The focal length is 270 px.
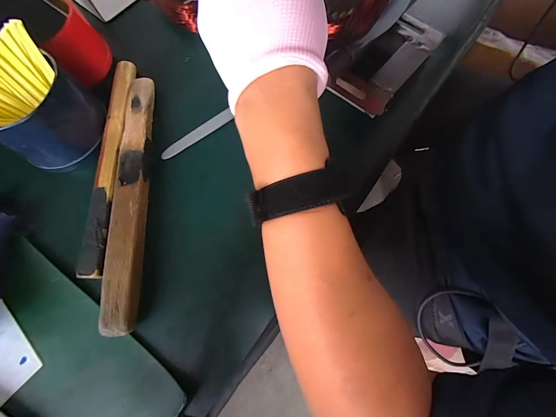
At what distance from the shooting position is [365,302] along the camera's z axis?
0.510ft

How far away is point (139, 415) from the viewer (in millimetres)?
221

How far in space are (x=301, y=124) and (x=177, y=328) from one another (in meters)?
0.206

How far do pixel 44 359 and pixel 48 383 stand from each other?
21 mm

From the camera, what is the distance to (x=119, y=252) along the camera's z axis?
0.808 ft

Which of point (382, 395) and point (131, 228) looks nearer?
point (382, 395)

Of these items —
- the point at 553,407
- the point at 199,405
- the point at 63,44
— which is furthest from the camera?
the point at 63,44

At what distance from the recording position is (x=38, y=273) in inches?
10.47

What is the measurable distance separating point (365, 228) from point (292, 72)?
293 millimetres

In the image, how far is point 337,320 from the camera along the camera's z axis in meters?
0.151

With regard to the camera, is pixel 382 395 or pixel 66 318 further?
pixel 66 318

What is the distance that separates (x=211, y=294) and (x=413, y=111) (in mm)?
296

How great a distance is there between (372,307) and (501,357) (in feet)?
1.057

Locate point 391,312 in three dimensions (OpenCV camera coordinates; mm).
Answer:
(69, 63, 163)

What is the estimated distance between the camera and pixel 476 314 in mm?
335

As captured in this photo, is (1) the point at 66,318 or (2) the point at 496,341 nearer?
(1) the point at 66,318

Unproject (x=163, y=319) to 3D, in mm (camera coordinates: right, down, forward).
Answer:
(-104, 101, 244)

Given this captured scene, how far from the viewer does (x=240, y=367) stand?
23.2 centimetres

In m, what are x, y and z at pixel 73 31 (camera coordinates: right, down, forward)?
(-0.227, -0.196, 0.299)

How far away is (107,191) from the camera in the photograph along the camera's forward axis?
0.903 ft

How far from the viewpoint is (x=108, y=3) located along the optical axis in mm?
369

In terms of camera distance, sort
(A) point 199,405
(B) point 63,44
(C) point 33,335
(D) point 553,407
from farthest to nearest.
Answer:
(B) point 63,44 → (C) point 33,335 → (A) point 199,405 → (D) point 553,407

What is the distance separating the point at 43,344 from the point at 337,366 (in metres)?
0.271
